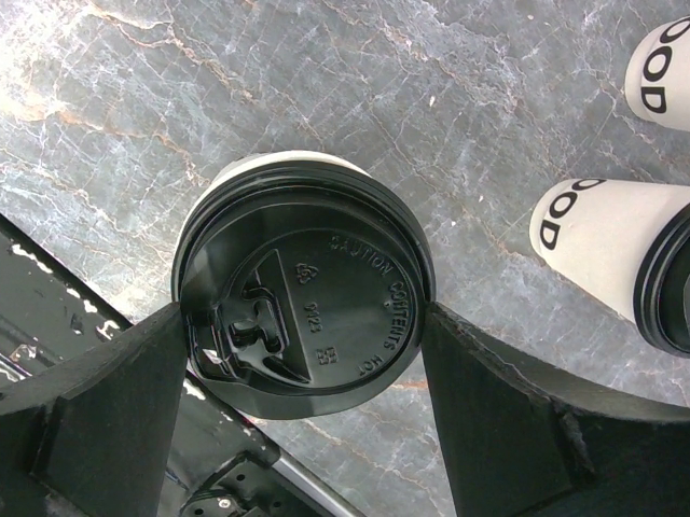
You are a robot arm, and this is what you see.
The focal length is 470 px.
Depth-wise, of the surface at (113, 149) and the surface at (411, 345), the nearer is the surface at (411, 345).
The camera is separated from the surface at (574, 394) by 3.1 in.
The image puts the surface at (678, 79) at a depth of 10.8 in.
